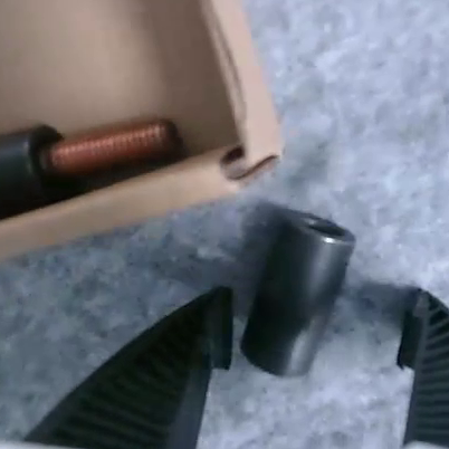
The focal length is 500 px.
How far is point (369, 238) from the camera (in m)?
0.118
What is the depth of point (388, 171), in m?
0.115
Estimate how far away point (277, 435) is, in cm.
13.3
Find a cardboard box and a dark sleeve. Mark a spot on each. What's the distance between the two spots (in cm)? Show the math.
Cardboard box: at (235, 53), depth ≈ 7.0 cm
Dark sleeve: at (297, 293), depth ≈ 11.2 cm
Gap in the image plane ≈ 4.2 cm
Depth gap = 11.2 - 7.0 = 4.2 cm
Straight-line distance = sqrt(gap in the image plane^2 + depth gap^2) = sqrt(4.2^2 + 4.2^2) = 5.9 cm
